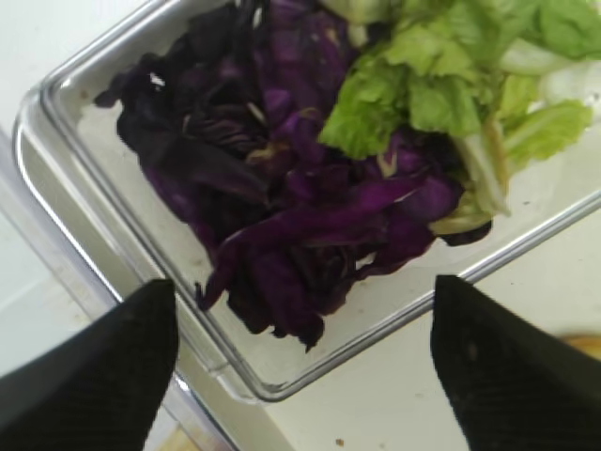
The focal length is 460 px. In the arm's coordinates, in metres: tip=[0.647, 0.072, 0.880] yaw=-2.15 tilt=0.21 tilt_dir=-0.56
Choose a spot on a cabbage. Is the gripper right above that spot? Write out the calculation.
Cabbage: pixel (290, 215)
Going straight down, the gripper lands at: (303, 251)
Gap right in the image ~ -0.005 m
Gap up in the image ~ 0.016 m
Image right, in the arm's axes = (cos(yaw), sin(yaw)) = (cos(-2.15), sin(-2.15)) = (-0.547, -0.837)
Image up, in the arm's axes = (-sin(yaw), cos(yaw)) = (0.837, -0.547)
Move = gap right * image right + gap up * image up = -0.005 * (-0.547, -0.837) + 0.016 * (0.837, -0.547) = (0.016, -0.005) m
Target = tip + move = (0.647, 0.072) + (0.016, -0.005) = (0.663, 0.067) m
Length of the move = sqrt(0.016**2 + (-0.005)**2) = 0.017 m
Lined up (within 0.02 m)? 0.017 < 0.02, so yes
